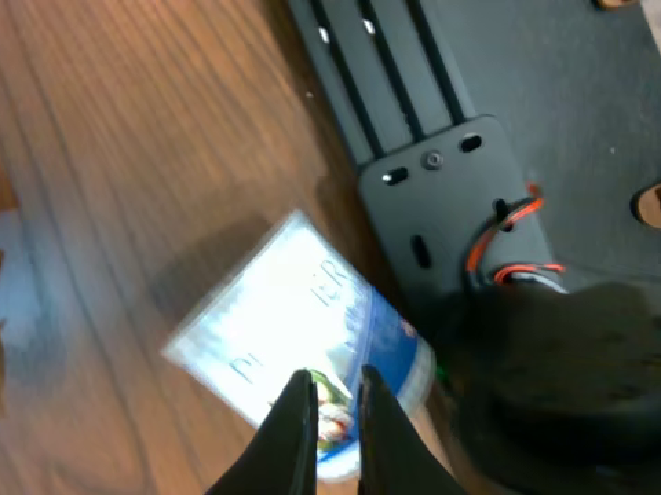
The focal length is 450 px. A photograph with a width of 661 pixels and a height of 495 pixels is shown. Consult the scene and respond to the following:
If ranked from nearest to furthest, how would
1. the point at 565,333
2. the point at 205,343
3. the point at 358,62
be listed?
the point at 565,333, the point at 205,343, the point at 358,62

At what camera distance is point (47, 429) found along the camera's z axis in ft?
0.76

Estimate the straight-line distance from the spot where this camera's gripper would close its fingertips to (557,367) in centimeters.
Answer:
5.0

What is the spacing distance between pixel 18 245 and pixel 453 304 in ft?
0.69

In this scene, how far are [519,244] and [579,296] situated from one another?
0.258 ft

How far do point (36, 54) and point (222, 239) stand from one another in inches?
4.82

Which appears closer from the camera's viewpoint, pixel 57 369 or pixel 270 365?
pixel 270 365

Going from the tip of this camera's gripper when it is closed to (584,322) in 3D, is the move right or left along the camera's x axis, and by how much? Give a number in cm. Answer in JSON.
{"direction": "right", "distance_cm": 6.2}

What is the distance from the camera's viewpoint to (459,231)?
19.5cm

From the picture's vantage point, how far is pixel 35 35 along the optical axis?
20.6 centimetres

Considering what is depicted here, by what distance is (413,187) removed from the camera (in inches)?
7.54

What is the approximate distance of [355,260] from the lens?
226 millimetres

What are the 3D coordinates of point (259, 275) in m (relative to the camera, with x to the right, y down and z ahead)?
(-0.024, 0.010, 0.155)

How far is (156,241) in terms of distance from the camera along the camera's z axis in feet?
0.72

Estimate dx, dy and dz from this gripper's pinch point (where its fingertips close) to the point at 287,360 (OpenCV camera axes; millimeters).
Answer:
(-14, 5, 61)

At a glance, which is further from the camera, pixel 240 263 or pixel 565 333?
pixel 240 263

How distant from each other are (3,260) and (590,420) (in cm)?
25.2

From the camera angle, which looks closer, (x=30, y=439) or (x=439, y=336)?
(x=439, y=336)

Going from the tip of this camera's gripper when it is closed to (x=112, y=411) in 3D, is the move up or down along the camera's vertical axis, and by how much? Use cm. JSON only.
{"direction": "down", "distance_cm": 5.2}

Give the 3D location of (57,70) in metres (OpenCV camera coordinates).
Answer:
(-0.129, -0.084, 0.208)

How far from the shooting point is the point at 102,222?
21.8cm

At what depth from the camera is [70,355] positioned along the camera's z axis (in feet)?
0.74

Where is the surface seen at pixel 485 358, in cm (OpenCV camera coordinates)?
(5.7, 4.1, 16.4)

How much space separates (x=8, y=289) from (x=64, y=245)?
0.04 m

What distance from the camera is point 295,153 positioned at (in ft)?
0.71

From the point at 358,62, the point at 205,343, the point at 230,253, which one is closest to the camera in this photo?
the point at 205,343

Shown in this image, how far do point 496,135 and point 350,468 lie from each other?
0.15m
